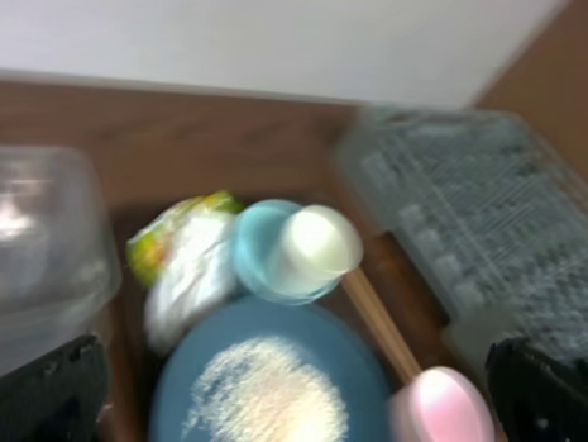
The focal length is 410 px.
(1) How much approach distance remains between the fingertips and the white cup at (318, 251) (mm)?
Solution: Counting only the direction the gripper points, the white cup at (318, 251) is ahead of the jaw tips by 284 mm.
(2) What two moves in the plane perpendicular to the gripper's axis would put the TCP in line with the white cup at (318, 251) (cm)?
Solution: The sideways and vertical offset from the gripper's axis to the white cup at (318, 251) is 1.9 cm to the right and 14.2 cm down.
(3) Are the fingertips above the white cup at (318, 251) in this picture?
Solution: No.
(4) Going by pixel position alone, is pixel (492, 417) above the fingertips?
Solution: No.
